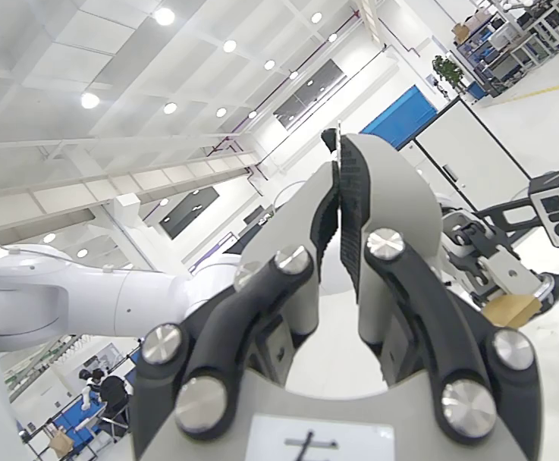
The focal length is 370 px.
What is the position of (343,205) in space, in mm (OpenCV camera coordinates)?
(21, -9, 117)

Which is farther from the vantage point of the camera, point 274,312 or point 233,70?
point 233,70

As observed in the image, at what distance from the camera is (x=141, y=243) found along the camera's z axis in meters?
5.29

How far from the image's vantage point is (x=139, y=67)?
405.0 centimetres

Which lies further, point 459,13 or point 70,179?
point 70,179

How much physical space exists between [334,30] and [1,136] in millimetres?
4713

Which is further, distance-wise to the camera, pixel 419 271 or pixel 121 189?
pixel 121 189

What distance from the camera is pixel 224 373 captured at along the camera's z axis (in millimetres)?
72

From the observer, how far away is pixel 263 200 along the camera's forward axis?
592.8 cm

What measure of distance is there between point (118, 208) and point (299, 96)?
3195 mm

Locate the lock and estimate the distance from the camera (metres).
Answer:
(513, 309), 0.229 metres

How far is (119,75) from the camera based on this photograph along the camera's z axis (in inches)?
159.79

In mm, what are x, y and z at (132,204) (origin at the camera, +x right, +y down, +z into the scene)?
(-2053, -392, 5331)

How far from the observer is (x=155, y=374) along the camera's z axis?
0.08 m

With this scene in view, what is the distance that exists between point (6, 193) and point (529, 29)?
7224 mm

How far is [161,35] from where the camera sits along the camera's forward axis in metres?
3.87

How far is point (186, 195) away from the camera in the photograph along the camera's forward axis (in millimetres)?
6181

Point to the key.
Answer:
(334,149)

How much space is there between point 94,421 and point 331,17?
6680mm
